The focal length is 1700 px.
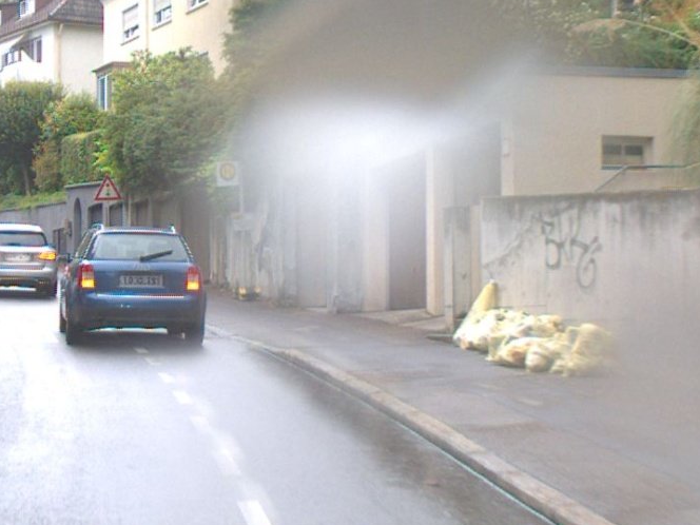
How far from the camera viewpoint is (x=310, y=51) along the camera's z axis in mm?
28009

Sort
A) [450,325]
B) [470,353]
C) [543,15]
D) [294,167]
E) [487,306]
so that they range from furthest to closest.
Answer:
[294,167], [543,15], [450,325], [487,306], [470,353]

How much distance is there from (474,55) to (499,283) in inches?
367

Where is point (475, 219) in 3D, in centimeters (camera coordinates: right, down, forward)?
(154, -51, 2112)

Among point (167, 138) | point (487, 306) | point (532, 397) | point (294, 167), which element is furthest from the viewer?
point (167, 138)

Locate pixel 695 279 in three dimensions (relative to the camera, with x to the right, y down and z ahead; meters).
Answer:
(2.71, 0.13, 13.69)

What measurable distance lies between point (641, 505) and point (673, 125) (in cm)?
1409

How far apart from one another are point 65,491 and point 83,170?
51.0 meters

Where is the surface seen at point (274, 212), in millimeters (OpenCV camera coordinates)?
(-1473, -934, 33000)

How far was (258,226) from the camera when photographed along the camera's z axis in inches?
1329

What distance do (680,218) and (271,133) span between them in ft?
62.4

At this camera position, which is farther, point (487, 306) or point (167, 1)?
point (167, 1)

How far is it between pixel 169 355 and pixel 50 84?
49856 millimetres

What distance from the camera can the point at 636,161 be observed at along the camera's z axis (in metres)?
22.1

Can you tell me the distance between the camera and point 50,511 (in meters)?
8.79

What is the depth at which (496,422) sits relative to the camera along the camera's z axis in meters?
12.0

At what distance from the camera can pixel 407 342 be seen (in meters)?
19.9

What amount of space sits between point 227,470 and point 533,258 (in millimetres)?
8457

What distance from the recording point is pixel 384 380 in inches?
597

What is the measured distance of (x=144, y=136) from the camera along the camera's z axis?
4051cm

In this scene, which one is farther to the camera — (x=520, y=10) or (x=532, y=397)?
(x=520, y=10)

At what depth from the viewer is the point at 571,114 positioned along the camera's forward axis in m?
21.6

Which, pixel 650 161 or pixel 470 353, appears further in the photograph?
pixel 650 161
